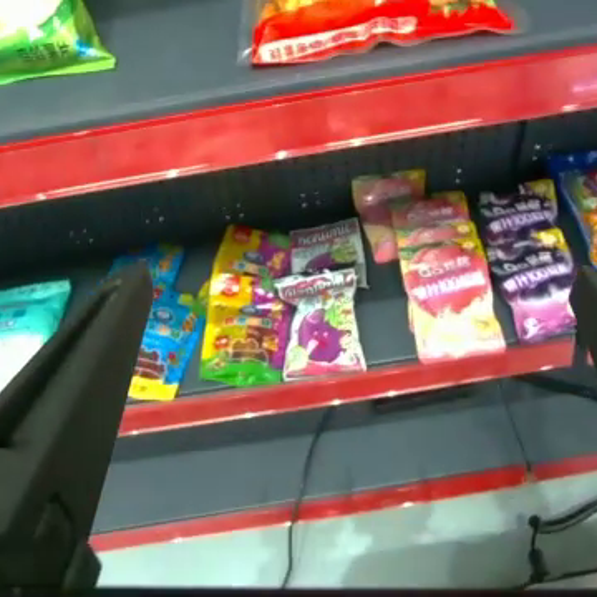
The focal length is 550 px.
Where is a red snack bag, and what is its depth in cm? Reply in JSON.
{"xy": [309, 30], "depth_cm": 36.9}
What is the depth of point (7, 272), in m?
0.867
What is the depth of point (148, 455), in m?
1.064
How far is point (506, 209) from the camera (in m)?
0.806
